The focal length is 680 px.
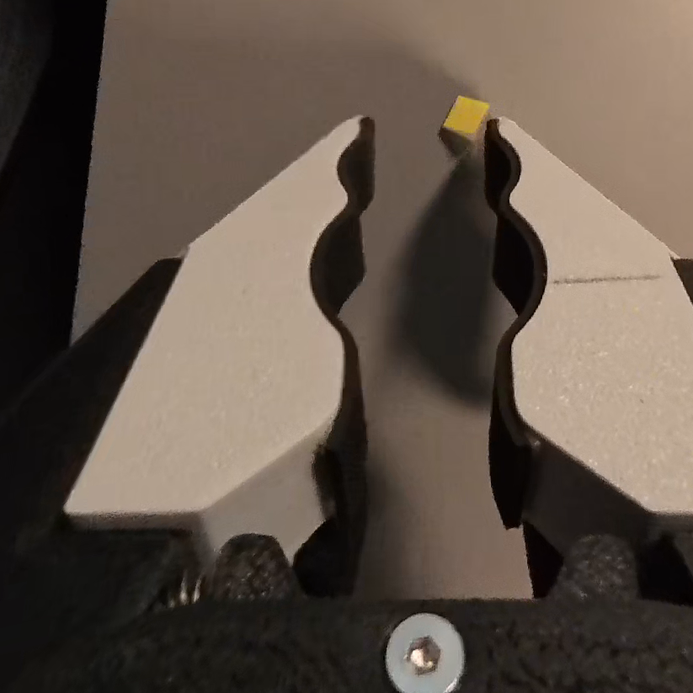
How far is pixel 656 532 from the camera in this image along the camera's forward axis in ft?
0.21

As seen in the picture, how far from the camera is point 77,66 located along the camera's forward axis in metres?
0.26

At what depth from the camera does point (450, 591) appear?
0.503 ft

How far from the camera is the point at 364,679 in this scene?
2.22 inches

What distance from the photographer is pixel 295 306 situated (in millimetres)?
90

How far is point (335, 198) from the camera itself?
10.6cm

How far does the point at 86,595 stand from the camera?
0.07m

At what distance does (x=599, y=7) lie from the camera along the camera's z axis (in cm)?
13.8
